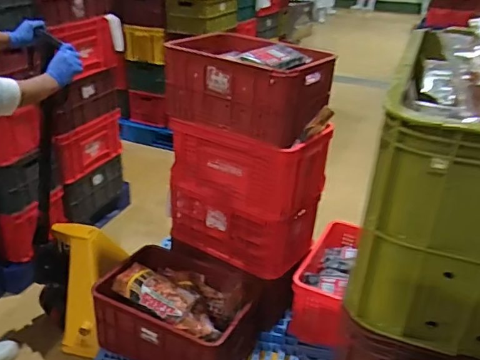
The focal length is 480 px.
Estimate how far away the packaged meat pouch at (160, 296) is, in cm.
163.3
